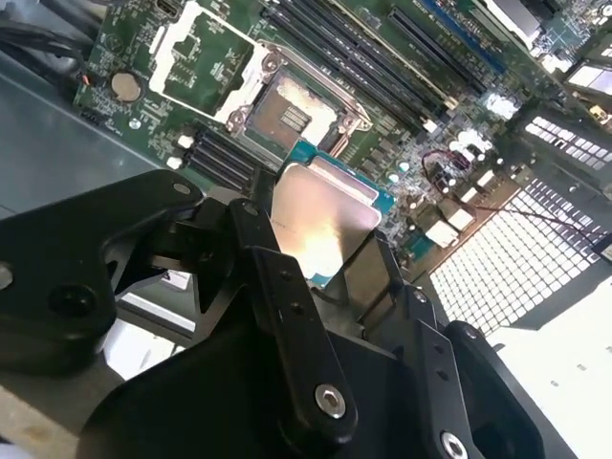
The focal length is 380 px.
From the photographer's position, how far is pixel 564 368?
47.9cm

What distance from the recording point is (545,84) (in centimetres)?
22.6

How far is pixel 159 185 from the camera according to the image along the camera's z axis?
10.1 cm

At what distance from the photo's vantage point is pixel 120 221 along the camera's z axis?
0.270 ft

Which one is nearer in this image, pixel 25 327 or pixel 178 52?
pixel 25 327

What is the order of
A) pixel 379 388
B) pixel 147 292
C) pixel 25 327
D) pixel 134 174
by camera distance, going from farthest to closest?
pixel 134 174
pixel 147 292
pixel 379 388
pixel 25 327

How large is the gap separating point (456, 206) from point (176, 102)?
0.233 m

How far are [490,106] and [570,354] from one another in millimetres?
360

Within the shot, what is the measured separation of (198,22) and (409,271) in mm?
258

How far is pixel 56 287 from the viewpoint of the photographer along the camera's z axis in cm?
6.1

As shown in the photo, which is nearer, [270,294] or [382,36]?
[270,294]

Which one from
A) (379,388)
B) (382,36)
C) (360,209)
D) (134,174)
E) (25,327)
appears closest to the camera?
(25,327)

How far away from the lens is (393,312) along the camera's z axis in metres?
0.114

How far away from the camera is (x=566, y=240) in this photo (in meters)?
0.228

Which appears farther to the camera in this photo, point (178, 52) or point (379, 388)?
point (178, 52)

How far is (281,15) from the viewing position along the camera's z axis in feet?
0.827

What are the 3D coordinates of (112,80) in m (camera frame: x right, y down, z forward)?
(-0.140, -0.107, 0.271)

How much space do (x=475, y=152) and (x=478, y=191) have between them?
0.032 m

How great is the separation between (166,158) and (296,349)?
274 millimetres

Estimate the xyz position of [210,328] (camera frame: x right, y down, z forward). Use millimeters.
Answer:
(-23, 25, 94)

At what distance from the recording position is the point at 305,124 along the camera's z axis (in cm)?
29.0

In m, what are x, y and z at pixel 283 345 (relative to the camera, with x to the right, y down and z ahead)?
(-0.004, 0.021, 0.067)

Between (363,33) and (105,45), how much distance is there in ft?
0.594
